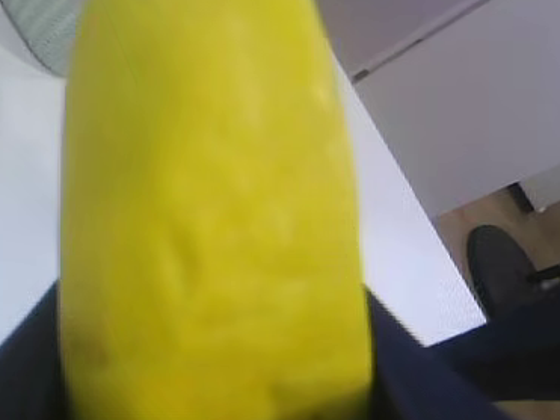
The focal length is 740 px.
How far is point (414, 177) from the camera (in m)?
1.860
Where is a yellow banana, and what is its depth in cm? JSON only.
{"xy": [215, 310], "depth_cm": 7.8}
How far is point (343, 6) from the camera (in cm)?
196.3
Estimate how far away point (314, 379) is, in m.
0.082
